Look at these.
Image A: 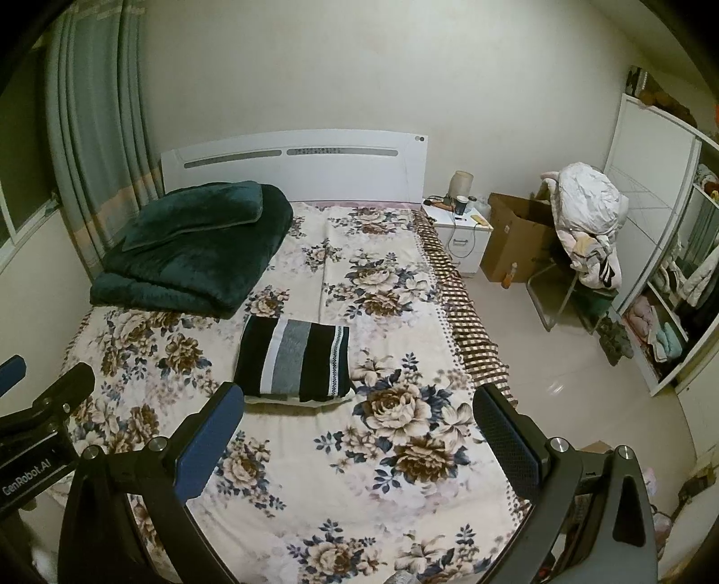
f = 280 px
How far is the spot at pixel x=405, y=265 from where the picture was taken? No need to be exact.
About 44 inches
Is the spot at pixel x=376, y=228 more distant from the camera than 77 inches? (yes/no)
No
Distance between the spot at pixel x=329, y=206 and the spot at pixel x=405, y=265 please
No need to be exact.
About 26 inches
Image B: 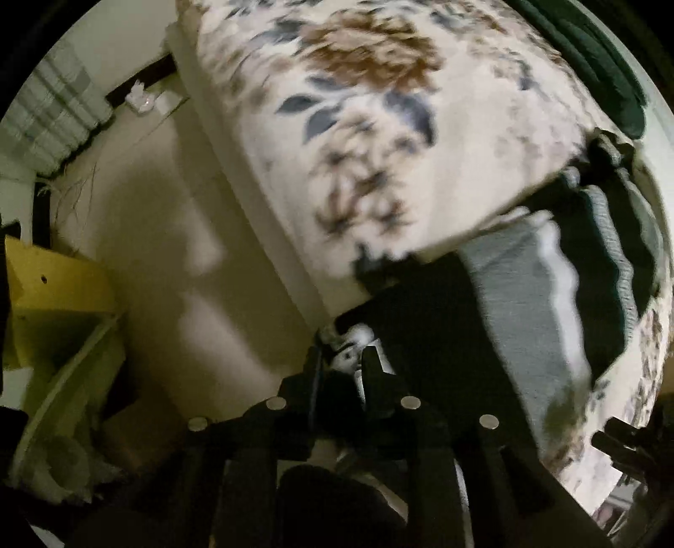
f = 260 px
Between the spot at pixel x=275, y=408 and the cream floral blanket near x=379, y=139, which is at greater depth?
The cream floral blanket near x=379, y=139
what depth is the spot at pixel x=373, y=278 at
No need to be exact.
About 6 inches
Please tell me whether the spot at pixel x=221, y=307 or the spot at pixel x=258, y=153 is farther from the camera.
The spot at pixel x=221, y=307
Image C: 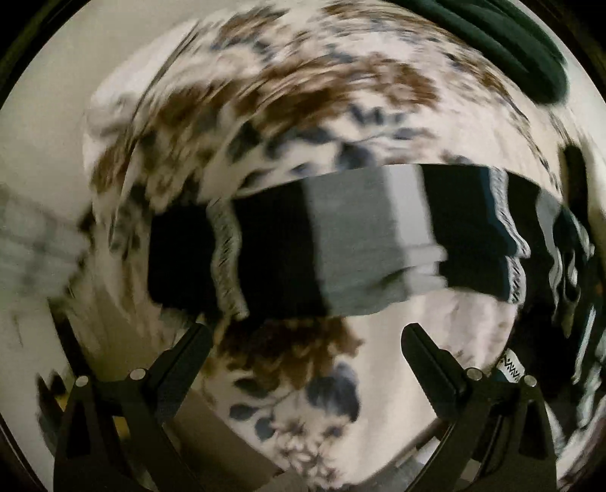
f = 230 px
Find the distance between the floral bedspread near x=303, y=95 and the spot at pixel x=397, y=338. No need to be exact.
About 10 inches
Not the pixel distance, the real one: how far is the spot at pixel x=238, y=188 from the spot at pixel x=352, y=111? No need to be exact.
About 5 inches
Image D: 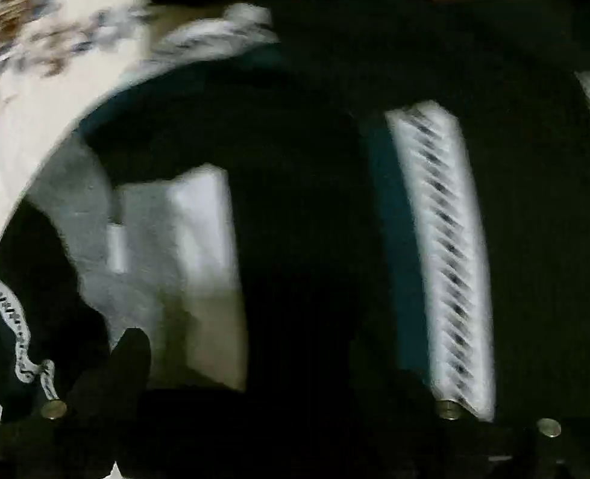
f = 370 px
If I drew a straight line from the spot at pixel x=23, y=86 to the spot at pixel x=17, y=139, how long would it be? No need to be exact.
About 2 inches
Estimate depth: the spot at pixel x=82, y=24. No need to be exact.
About 10 inches
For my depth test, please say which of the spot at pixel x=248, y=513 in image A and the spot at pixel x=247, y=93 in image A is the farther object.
The spot at pixel x=247, y=93 in image A
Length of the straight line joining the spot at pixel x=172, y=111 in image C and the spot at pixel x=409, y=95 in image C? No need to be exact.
About 11 inches
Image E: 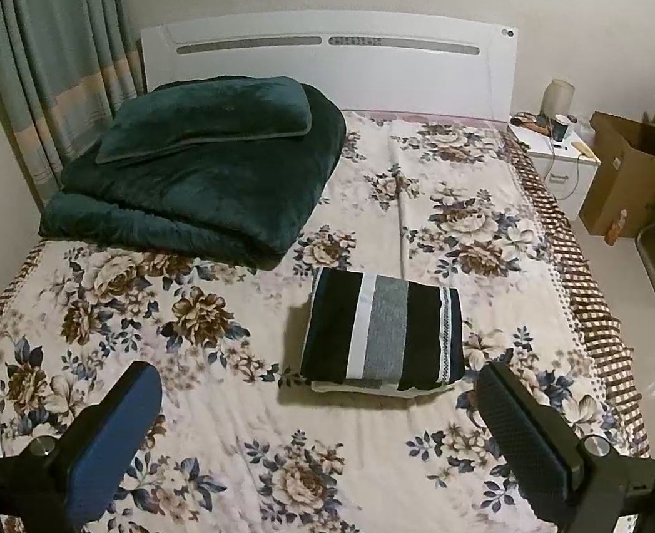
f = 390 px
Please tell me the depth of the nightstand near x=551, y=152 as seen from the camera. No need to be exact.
About 55 inches
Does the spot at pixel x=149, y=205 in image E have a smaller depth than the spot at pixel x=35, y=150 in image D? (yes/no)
No
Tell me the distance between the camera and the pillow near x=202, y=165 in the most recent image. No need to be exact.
About 37 inches
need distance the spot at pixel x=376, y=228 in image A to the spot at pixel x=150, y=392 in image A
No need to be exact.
About 47 inches
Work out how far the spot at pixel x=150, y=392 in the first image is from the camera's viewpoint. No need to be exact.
About 25 inches
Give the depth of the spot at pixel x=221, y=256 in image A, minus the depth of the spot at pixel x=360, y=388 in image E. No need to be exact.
11 inches
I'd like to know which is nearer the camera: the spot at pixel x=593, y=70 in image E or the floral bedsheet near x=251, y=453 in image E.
The floral bedsheet near x=251, y=453 in image E
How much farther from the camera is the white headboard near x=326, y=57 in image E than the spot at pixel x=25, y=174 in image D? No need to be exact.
48 inches
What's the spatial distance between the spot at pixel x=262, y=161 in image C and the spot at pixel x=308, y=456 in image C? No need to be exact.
About 11 inches
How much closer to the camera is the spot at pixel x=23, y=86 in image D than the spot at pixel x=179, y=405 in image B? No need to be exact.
9 inches
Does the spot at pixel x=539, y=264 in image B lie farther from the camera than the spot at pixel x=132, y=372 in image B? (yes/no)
No
